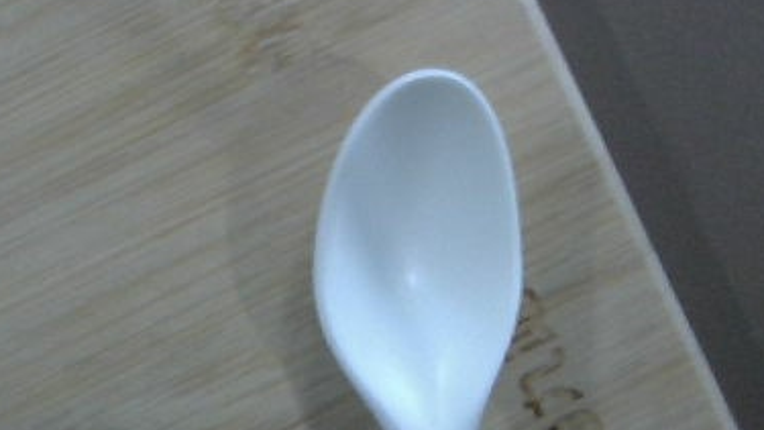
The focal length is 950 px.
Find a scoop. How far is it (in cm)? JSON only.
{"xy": [416, 243], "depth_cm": 14.7}
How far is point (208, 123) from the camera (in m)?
0.168
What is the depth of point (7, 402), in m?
0.167
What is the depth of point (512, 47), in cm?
16.9
